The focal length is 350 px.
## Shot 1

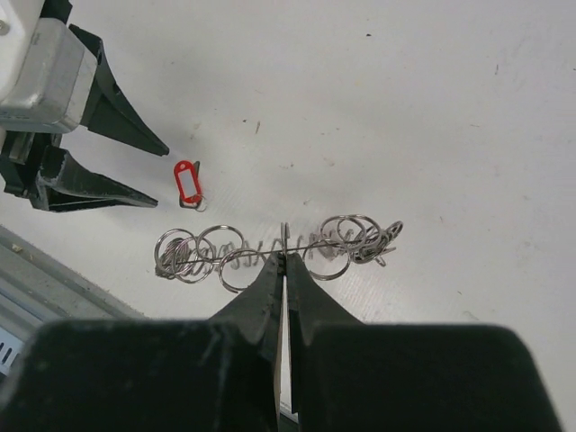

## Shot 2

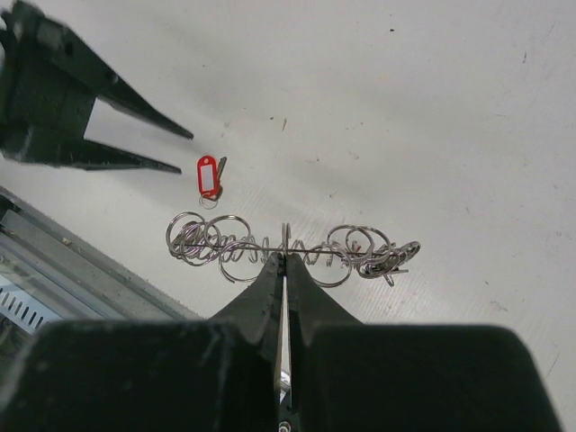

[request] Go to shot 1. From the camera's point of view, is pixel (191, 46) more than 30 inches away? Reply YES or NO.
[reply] NO
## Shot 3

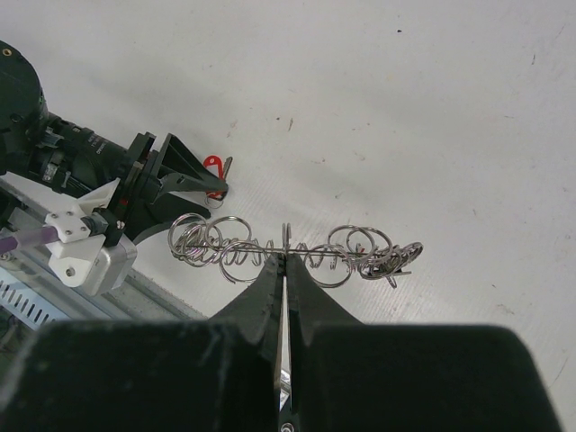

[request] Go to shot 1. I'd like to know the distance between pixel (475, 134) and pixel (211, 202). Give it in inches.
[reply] 11.3
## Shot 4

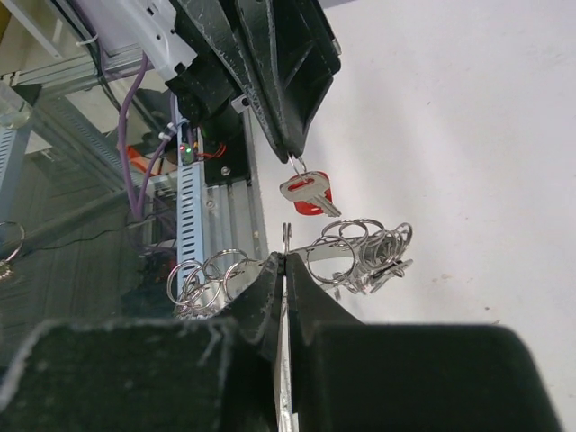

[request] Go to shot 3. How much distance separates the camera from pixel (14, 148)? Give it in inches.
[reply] 9.4
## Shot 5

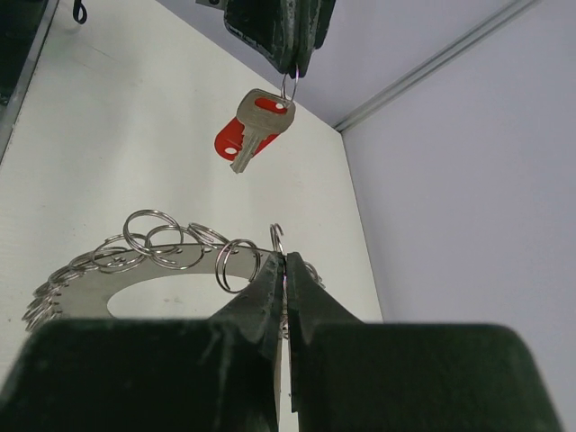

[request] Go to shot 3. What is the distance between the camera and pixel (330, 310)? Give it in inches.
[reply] 3.4
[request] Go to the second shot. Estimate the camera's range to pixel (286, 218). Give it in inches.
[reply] 15.1
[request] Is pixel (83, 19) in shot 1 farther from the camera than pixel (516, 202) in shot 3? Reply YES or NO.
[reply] YES
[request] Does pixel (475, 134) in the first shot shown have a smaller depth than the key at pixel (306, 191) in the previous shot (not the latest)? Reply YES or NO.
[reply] NO
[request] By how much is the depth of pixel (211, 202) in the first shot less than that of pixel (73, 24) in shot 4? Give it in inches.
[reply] 11.1
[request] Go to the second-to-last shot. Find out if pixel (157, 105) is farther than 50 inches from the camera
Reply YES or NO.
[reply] NO
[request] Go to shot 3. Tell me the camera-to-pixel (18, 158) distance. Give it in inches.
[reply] 9.9
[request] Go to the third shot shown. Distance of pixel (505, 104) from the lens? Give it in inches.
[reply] 14.3
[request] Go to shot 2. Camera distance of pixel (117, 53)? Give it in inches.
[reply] 17.3
